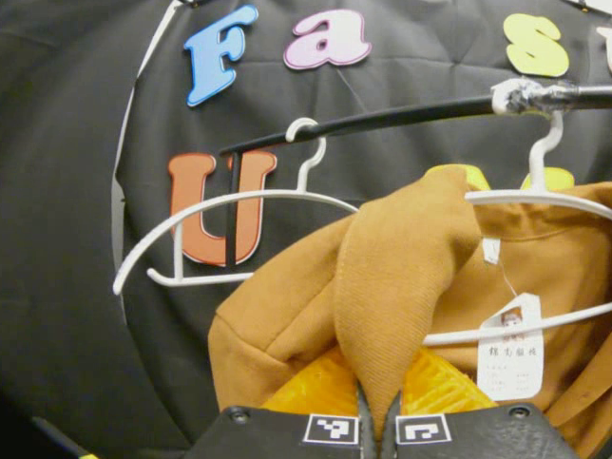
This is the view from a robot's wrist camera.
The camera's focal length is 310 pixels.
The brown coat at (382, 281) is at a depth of 5 in.
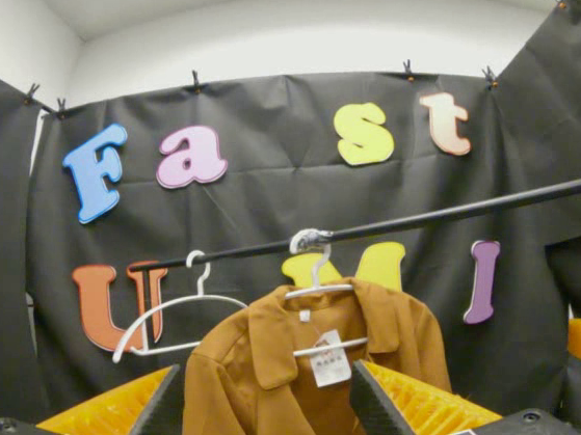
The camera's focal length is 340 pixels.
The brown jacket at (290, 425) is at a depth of 13 in.
